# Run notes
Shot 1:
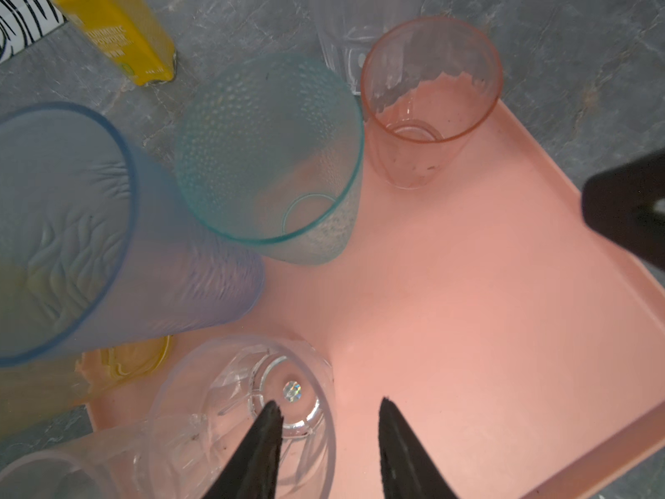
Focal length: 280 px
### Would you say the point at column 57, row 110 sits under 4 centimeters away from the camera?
No.

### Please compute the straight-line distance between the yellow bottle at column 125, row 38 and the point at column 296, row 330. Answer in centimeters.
About 25.9 centimeters apart.

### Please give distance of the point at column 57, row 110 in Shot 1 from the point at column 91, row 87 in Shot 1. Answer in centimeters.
I'd say 26.5 centimeters.

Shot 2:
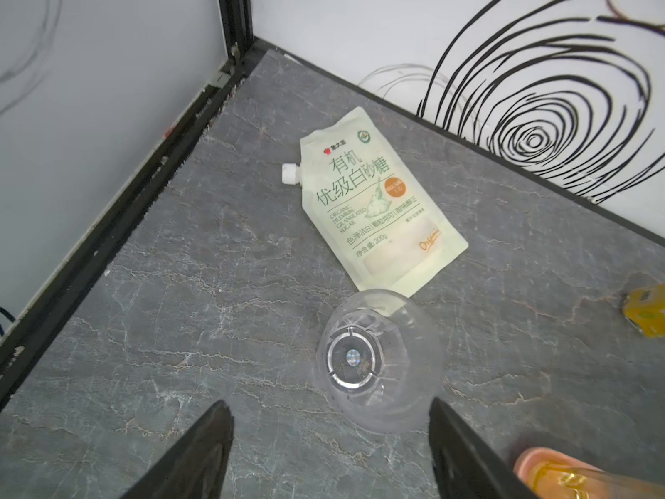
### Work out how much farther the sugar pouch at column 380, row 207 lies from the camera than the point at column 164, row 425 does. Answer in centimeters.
Just about 9.2 centimeters.

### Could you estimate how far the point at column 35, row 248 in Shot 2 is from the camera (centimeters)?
25.6 centimeters from the camera.

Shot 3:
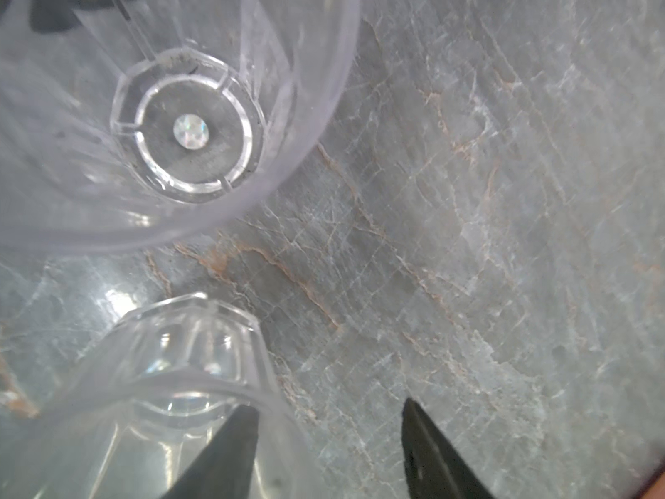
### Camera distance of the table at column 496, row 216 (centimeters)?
Roughly 16.8 centimeters.

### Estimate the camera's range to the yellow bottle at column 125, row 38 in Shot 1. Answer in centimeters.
That's 22.8 centimeters.

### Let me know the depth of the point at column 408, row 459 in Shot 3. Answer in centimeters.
Roughly 8.8 centimeters from the viewpoint.

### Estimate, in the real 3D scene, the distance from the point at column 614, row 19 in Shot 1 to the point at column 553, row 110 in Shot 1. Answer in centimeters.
roughly 9.2 centimeters

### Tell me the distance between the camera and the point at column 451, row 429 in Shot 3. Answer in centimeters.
Roughly 16.8 centimeters from the viewpoint.

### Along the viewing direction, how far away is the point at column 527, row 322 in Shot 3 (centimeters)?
Maybe 17.9 centimeters.

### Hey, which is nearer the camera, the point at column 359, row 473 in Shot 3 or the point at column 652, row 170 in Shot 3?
That would be the point at column 359, row 473 in Shot 3.

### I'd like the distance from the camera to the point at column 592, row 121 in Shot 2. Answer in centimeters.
About 35.1 centimeters.

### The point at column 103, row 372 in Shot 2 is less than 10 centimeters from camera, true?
No.

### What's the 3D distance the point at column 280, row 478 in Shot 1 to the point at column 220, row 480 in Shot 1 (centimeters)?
16.4 centimeters or so.

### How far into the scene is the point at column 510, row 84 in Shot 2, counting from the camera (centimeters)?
35.2 centimeters.

